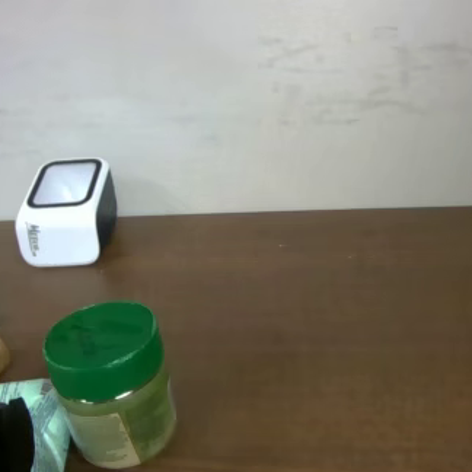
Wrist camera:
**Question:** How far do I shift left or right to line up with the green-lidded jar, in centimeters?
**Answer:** Left 8.5 cm.

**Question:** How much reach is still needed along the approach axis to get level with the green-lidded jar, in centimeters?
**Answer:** About 14.9 cm.

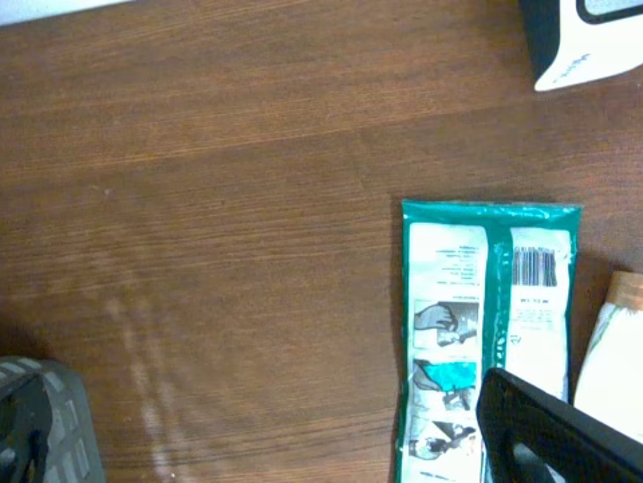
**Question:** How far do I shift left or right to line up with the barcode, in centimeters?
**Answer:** Right 21.4 cm.

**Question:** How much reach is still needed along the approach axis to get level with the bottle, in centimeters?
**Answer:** About 17.0 cm.

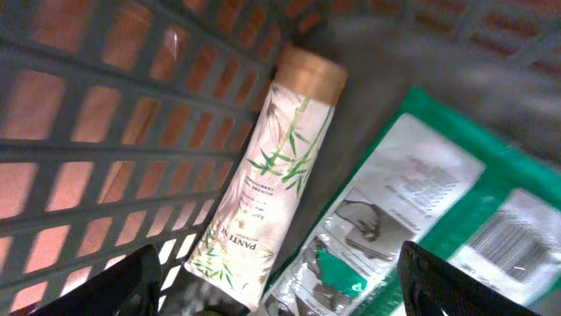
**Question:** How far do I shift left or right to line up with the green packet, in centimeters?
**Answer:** Right 10.7 cm.

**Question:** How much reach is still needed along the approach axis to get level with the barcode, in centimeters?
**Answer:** About 6.3 cm.

